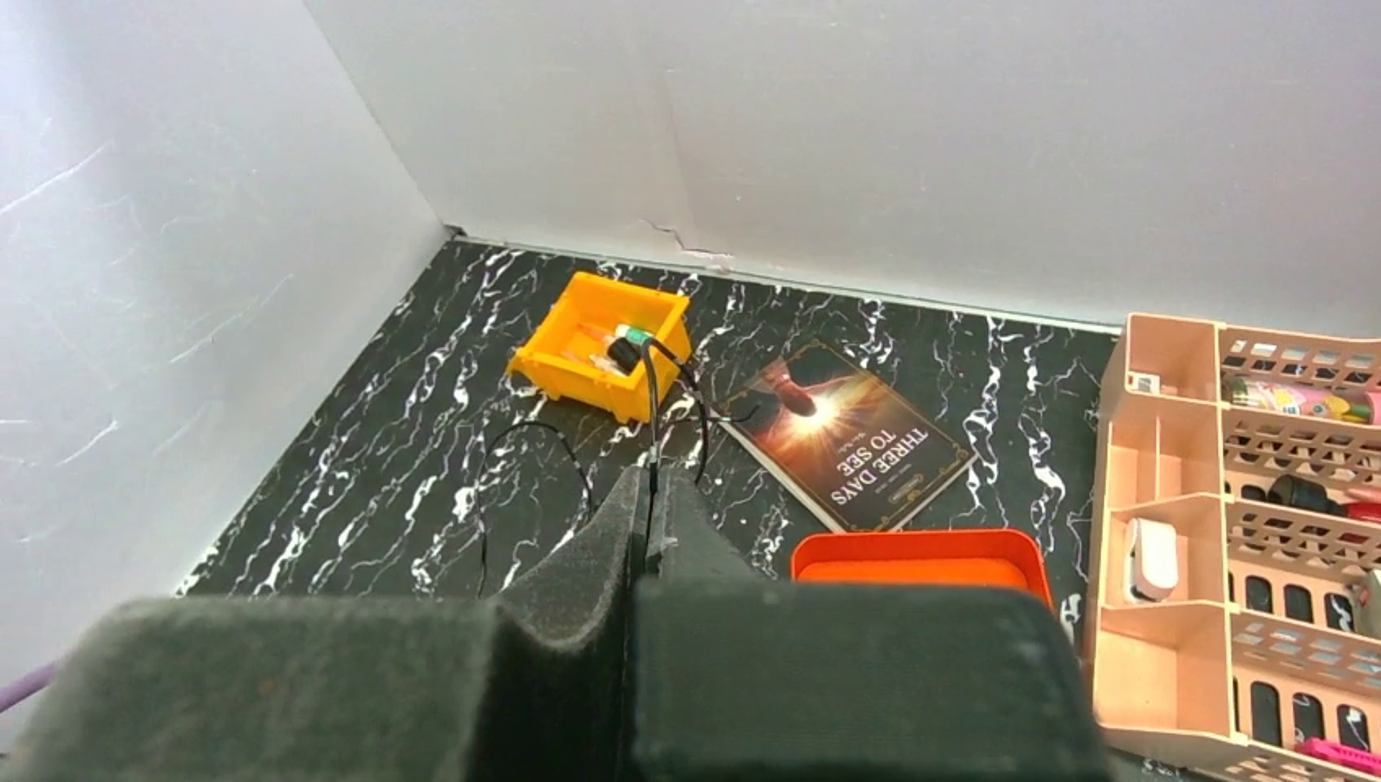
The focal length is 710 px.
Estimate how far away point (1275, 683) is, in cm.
48.3
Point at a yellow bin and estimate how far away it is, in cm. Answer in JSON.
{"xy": [601, 302], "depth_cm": 77.5}
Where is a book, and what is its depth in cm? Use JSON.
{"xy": [865, 460], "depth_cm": 64.0}
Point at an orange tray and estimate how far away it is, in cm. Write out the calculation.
Position in the image: (966, 557)
Edges: (802, 543), (1044, 570)
Apparent size = √((1044 - 802)² + (570 - 543)²) = 244 px
Real size ≈ 18.2 cm
Distance = focal length × real size / apparent size = 710 × 18.2 / 244 = 53.0 cm
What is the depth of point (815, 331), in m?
0.75
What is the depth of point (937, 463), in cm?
62.7
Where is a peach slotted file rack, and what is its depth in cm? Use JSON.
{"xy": [1181, 652], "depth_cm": 49.9}
